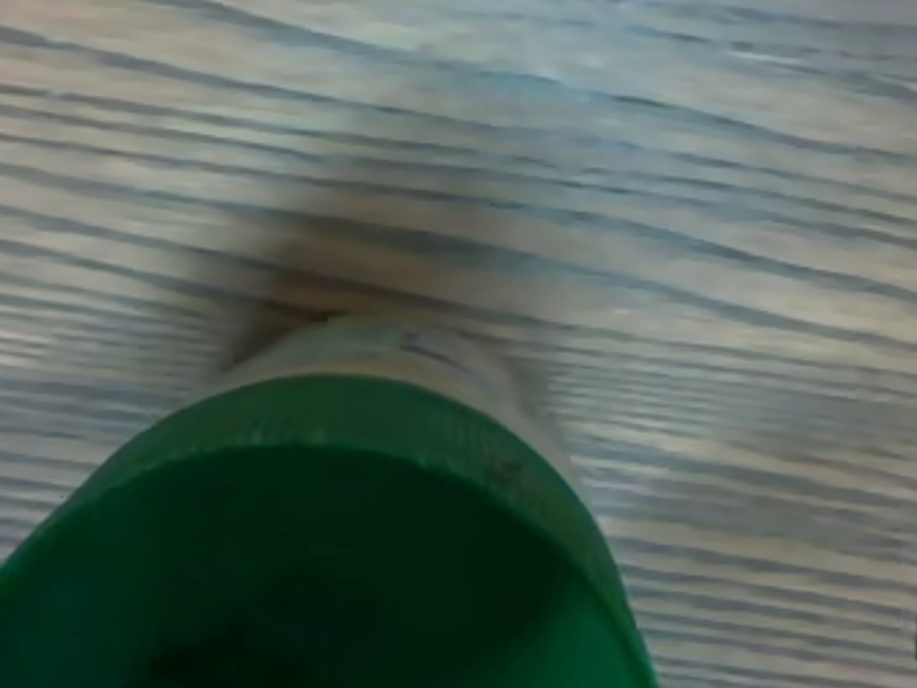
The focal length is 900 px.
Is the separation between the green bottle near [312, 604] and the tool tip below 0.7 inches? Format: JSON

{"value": false}

